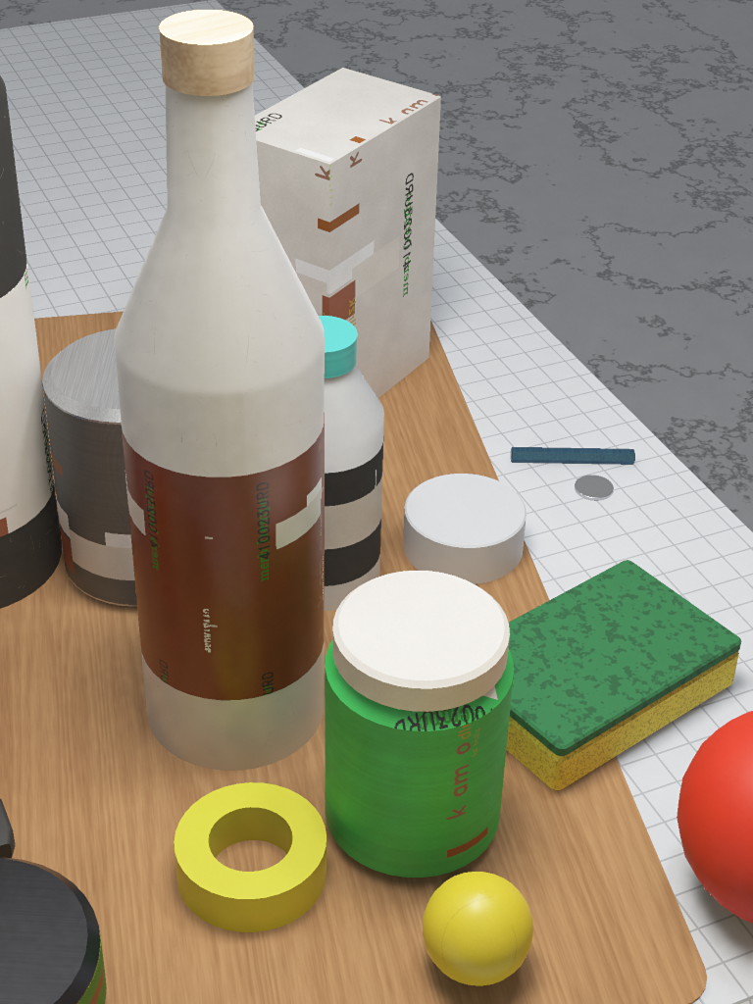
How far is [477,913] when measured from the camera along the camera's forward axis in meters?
0.575

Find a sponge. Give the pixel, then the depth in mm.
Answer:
[609, 671], 691 mm

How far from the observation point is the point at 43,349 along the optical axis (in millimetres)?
934

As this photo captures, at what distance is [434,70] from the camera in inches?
112.96

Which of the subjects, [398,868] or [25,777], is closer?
[398,868]

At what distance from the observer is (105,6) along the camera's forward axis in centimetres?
307.9

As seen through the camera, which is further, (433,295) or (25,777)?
(433,295)

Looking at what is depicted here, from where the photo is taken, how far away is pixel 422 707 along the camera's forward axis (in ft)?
1.894

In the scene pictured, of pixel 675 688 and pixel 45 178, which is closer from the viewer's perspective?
pixel 675 688

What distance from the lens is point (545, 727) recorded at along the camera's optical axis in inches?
26.13

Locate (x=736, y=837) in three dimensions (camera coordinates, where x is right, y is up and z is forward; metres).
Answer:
(0.128, -0.119, 0.583)

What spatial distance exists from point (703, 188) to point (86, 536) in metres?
1.959

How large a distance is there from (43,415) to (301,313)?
202 mm

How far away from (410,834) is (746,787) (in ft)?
0.408

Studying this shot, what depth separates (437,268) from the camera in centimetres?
102.2

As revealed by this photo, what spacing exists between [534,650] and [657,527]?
0.477 ft

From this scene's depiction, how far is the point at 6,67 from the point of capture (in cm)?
125.8

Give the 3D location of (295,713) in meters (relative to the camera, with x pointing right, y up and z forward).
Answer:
(-0.033, -0.087, 0.674)
